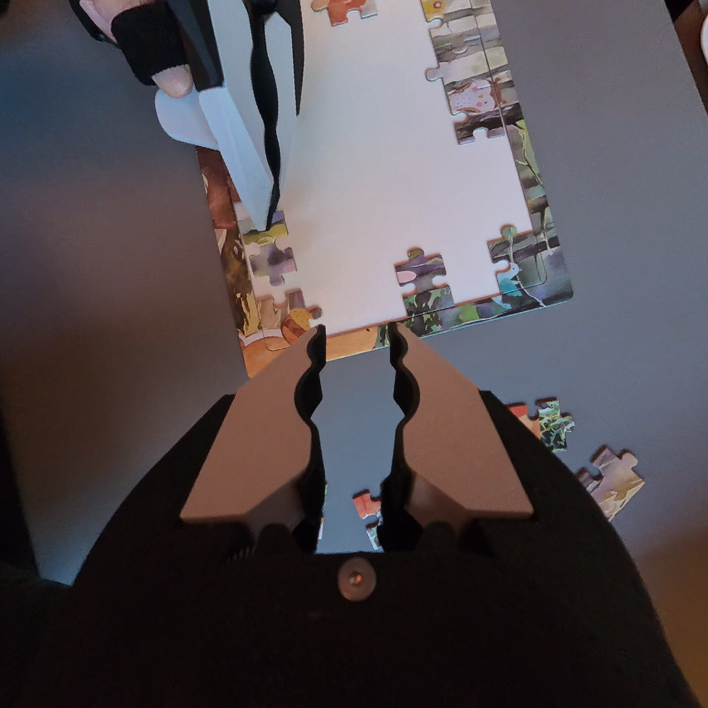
How far off is point (566, 614) from whoever took this picture? Reply in plain English.
I'd estimate 4.5 cm.
Give an estimate of the distance between point (15, 121) and the grey table at (104, 263). Reply in plain English.
About 12.0 cm.
what is distance of the puzzle board at (373, 181) to the camera
Reply in plain English.
It's about 21.1 cm away.
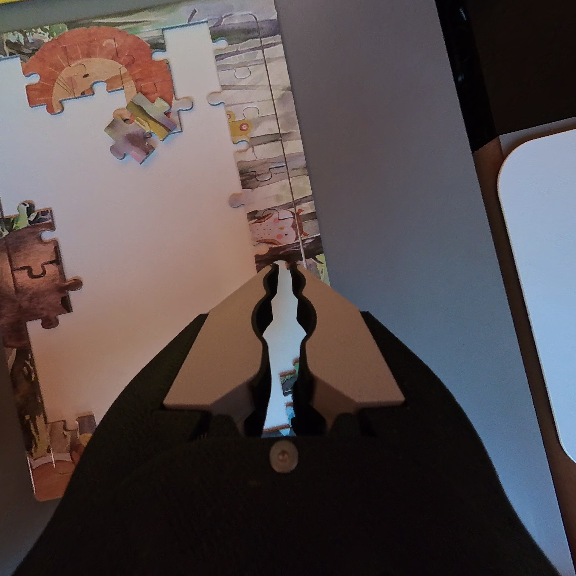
How far off is the white board at (545, 265) from whoever took this picture? Reply in plain English.
I'd estimate 16.0 cm.
Give an estimate of the distance between the white board at (545, 265) and point (454, 413). Reply in plain English.
About 16.8 cm.
what is distance of point (178, 351) to the camera
Reply in plain English.
It's about 7.9 cm away.
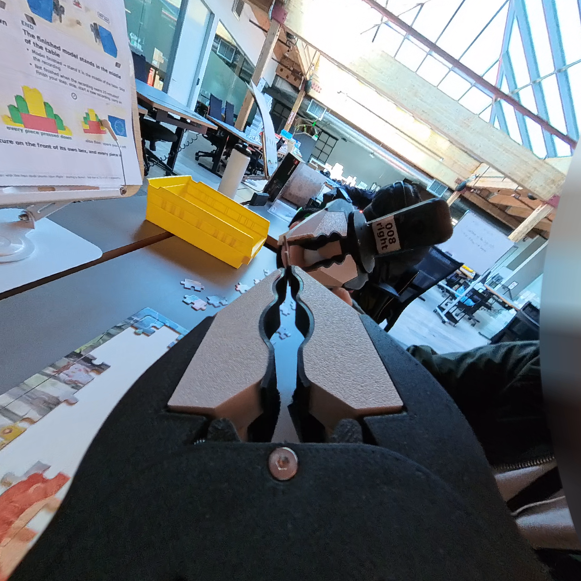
How far off is the partly built puzzle at (91, 363) from whoever took this picture? Reply in plain English.
I'd estimate 29.9 cm.
Give an estimate of the distance between the partly built puzzle at (91, 363) and point (37, 272). Reply in plain English.
About 17.9 cm.
what is distance of point (341, 231) to the camera
Reply in plain English.
It's about 23.8 cm away.
